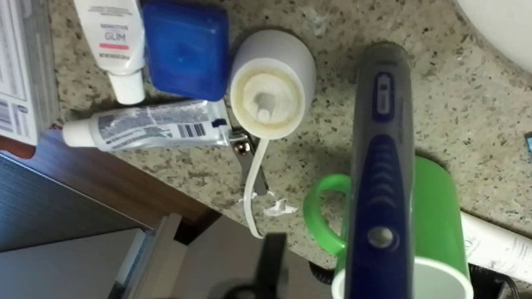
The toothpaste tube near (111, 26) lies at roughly 24 cm from the camera.
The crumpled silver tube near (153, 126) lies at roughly 28 cm from the camera.
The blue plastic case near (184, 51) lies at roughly 24 cm from the camera.
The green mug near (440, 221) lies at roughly 25 cm from the camera.
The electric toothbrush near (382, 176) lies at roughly 18 cm from the camera.
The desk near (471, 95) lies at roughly 26 cm from the camera.
